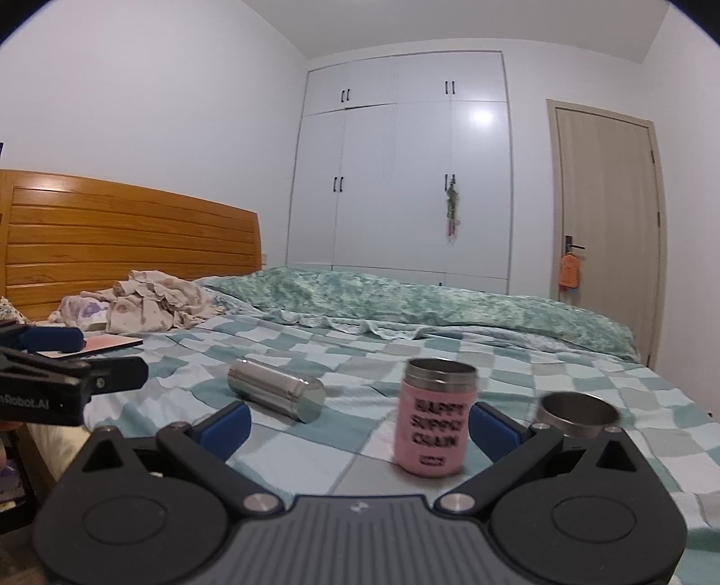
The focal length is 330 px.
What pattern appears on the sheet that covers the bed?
A checkered pattern
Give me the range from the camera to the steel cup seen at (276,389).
0.44 meters
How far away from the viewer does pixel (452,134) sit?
2.06 meters
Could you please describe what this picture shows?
The picture shows a dark gripper in front of a bed on which several metallic cylindrical containers rest, with a white wardrobe and a closed door in the background.
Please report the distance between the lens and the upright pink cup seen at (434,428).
0.30 meters
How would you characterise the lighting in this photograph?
Moderate indoor lighting
